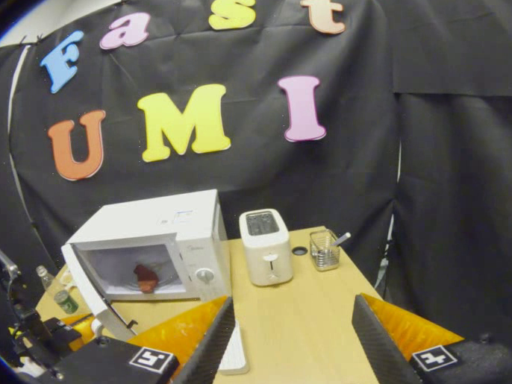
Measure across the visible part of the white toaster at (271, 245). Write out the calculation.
True size ≈ 12.3 cm
Edge pixels: (244, 250), (289, 243)
Size in pixels = √((289 - 244)² + (250 - 243)²) = 46 px
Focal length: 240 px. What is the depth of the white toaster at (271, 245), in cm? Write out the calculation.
Depth = focal length × true size / size in pixels = 240 × 12.3 / 46 = 64.2 cm
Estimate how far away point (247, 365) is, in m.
0.386
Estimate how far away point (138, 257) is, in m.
0.604
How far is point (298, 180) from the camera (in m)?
0.997
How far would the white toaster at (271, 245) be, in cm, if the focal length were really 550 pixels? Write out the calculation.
Depth = focal length × true size / size in pixels = 550 × 12.3 / 46 = 147.1 cm
